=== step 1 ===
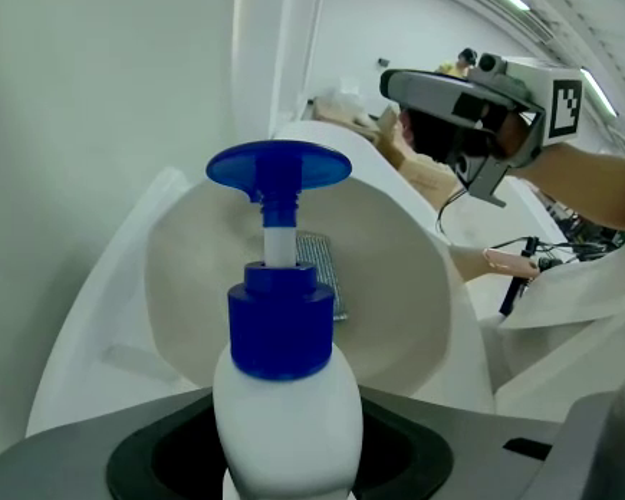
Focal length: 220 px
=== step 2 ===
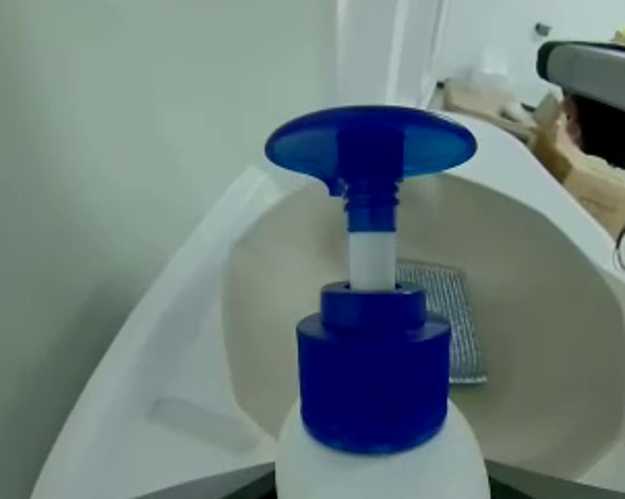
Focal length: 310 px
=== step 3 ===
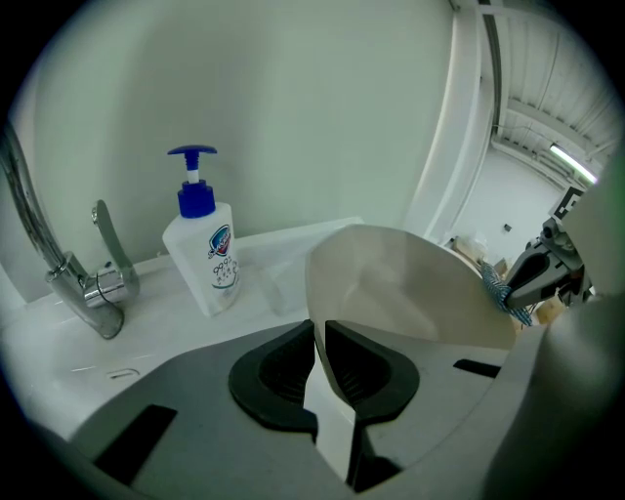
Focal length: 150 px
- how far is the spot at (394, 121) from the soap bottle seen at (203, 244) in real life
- Straight line: 25.4 inches.
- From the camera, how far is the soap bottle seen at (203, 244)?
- Around 4.2 inches.
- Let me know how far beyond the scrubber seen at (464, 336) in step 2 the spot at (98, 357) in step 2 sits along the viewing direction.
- Approximately 2.5 inches.
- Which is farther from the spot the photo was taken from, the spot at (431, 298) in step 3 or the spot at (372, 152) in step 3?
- I'd go with the spot at (372, 152) in step 3.
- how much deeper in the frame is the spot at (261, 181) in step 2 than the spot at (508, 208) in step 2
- Around 3.8 inches deeper.
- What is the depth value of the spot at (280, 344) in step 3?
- Somewhere near 2.8 inches.
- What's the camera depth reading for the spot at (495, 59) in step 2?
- Maybe 110.5 inches.
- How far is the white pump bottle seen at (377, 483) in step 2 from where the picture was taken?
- Close to 2.2 inches.
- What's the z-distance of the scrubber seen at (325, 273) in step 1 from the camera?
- Maybe 11.3 inches.
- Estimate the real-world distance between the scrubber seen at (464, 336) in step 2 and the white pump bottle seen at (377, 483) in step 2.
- 9.4 inches or so.
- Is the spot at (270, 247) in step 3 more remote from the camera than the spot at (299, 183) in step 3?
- nope
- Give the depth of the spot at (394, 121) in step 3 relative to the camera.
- Roughly 15.1 inches from the viewpoint.
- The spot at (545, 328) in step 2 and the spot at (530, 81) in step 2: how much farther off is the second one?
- My estimate is 100.9 inches.
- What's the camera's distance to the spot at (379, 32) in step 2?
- About 34.5 inches from the camera.
